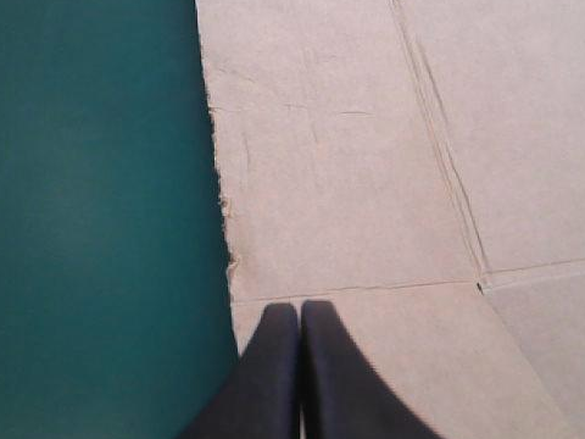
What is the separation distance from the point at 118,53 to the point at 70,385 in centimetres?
16.7

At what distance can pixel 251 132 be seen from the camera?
28.3 cm

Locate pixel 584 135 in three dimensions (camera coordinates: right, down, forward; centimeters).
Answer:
(13.0, -3.7, 27.0)

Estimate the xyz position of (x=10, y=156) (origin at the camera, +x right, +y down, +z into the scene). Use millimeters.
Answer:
(-134, -30, 288)

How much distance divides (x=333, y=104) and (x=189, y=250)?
0.319 ft

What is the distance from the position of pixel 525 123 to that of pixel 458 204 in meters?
0.053

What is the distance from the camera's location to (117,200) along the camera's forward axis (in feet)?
0.900

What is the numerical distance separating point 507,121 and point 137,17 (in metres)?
0.198

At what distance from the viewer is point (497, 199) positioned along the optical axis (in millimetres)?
260

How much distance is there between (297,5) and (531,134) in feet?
0.446

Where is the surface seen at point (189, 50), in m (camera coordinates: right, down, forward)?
(-0.053, -0.088, 0.308)

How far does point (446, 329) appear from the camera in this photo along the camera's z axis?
239 millimetres

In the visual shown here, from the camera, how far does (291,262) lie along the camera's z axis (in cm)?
25.5

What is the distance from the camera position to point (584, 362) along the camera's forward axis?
0.754 feet

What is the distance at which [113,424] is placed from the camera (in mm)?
234

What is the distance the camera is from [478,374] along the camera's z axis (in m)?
0.231

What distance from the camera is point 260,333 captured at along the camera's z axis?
0.334 ft

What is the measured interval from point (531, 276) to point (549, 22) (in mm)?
136
